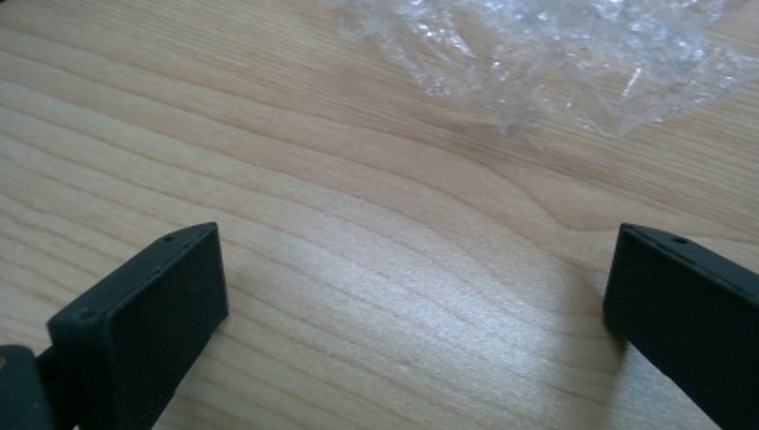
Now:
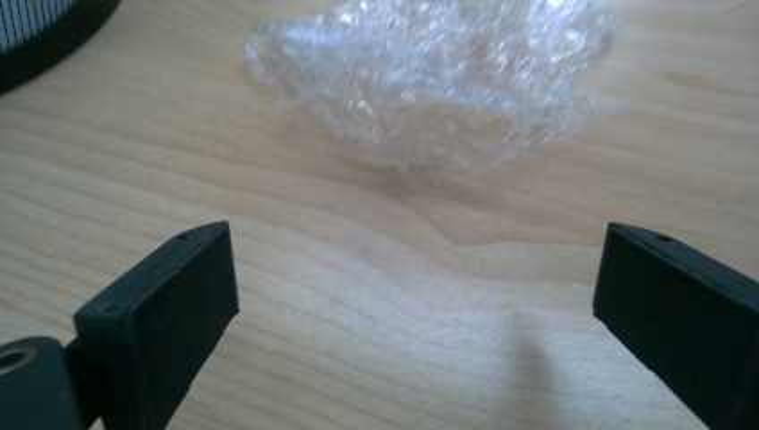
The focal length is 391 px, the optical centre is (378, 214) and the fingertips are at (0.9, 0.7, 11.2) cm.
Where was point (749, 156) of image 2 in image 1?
out of view
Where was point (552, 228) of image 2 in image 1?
[687, 216]
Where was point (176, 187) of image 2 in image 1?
[203, 134]
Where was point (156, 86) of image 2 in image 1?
[177, 9]
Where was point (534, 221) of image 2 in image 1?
[664, 205]
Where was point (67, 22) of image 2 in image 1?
out of view
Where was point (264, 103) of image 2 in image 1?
[315, 35]
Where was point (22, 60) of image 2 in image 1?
out of view
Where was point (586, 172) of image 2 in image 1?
[727, 149]
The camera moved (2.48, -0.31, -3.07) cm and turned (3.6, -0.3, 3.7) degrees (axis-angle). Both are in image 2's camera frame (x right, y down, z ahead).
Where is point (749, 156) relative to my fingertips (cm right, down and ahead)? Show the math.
Same point in image 1: out of view, so can't triangulate
Estimated depth ~ 14.6 cm
Right of the camera ~ 14.0 cm
Down from the camera ~ -2.2 cm
From the fingertips = (right, down, depth) - fingertips = (14.0, -2.2, 14.6) - (0.9, 0.7, 11.2) = (13.1, -2.9, 3.4) cm
Between the fingers? no
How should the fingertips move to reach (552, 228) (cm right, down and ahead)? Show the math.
Same point in image 1: (687, 216)
Lens distortion: small
With the camera's turn undone = (687, 216) rotated by (-3.6, 0.3, -3.7) degrees = (691, 221)
Shift in x = 691 - 552 = 139 px
Pixels from centre = 691 - 378 = 313 px
Depth = (focal length * move right - pixels from centre * move ahead) / shift = (391 * 2.48 - 313 * (-3.07)) / 139 = (969.68 - (-960.91)) / 139 = 1930.59 / 139 = 13.9 cm
Right of the camera = (x - centre x) * depth / focal length = (552 - 378) * 13.9 / 391 = 6.2 cm
Down from the camera = (y - centre y) * depth / focal length = (228 - 214) * 13.9 / 391 = 0.5 cm
From the fingertips = (right, down, depth) - fingertips = (6.2, 0.5, 13.9) - (0.9, 0.7, 11.2) = (5.3, -0.2, 2.7) cm
Between the fingers? no
